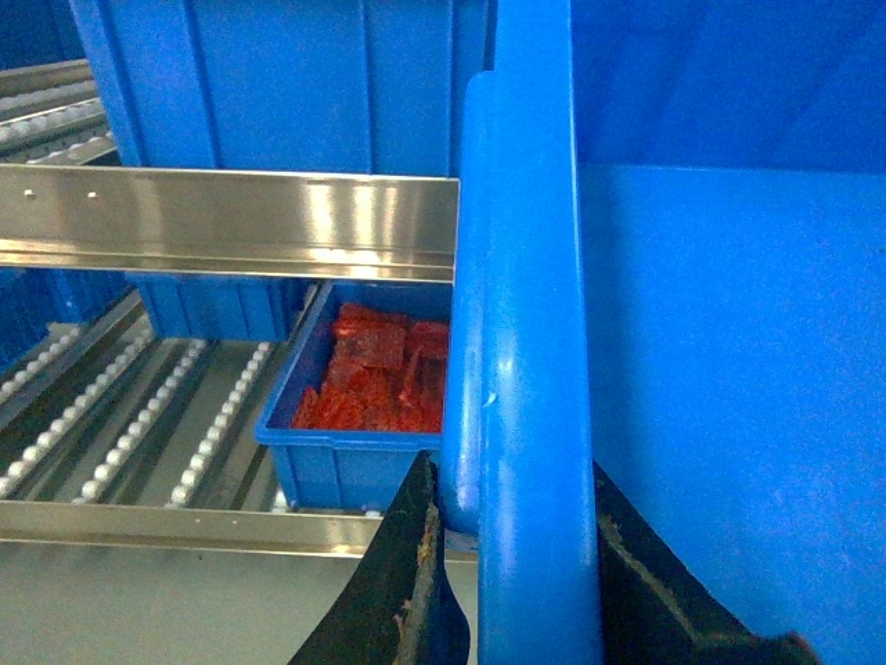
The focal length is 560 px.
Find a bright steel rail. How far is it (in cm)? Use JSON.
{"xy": [229, 223], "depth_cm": 48.6}
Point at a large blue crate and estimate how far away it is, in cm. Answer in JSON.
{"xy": [278, 76], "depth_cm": 44.8}
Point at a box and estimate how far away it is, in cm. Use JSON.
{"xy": [519, 360], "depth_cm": 8.0}
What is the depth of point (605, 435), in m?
0.212
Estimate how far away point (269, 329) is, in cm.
99.3
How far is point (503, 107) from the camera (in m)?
0.101
